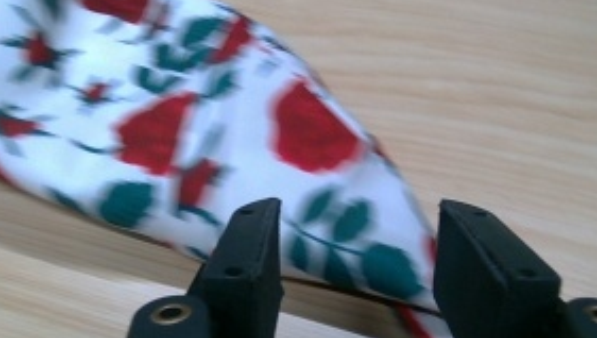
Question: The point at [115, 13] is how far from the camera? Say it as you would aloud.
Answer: Twenty-one centimetres

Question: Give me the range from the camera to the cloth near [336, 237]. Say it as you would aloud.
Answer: Fourteen centimetres

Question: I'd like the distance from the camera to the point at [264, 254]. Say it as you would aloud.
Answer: Eight centimetres

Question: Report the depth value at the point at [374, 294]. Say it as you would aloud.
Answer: Fourteen centimetres

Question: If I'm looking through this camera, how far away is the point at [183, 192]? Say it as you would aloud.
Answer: Sixteen centimetres

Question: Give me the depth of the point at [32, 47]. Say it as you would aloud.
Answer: Nineteen centimetres

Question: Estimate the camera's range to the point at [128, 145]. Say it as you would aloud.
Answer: Seventeen centimetres

